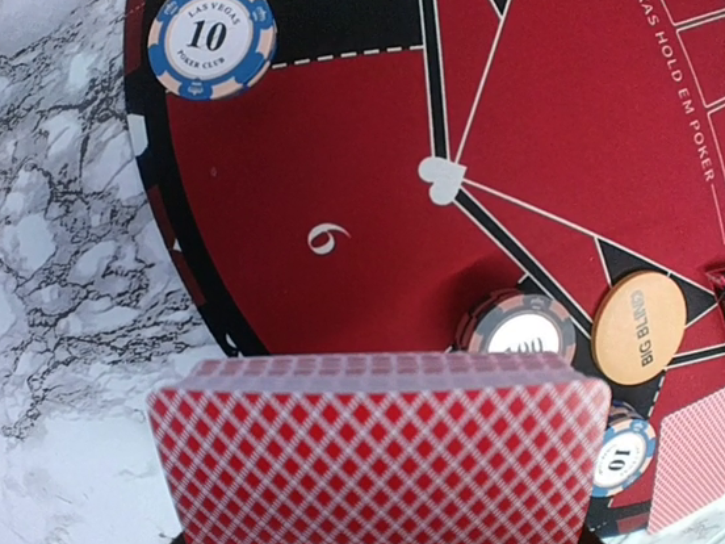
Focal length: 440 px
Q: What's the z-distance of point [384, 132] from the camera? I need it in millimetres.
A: roughly 140 mm
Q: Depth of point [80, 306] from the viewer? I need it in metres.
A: roughly 0.15 m
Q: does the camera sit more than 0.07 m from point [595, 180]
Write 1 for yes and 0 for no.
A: 1
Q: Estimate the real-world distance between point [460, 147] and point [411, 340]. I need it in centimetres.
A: roughly 7 cm
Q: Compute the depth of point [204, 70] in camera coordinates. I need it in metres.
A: roughly 0.12 m
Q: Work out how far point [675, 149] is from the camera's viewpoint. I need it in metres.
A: roughly 0.14 m
